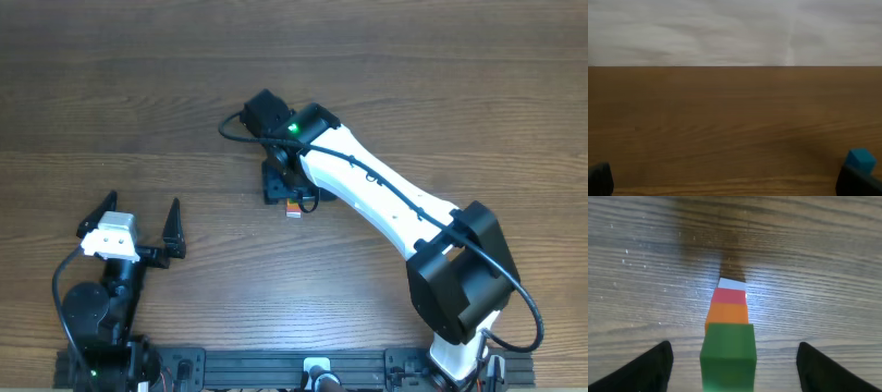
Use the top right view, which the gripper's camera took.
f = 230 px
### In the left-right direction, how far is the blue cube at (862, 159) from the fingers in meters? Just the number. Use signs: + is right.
0.182

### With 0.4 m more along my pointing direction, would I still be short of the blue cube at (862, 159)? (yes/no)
no

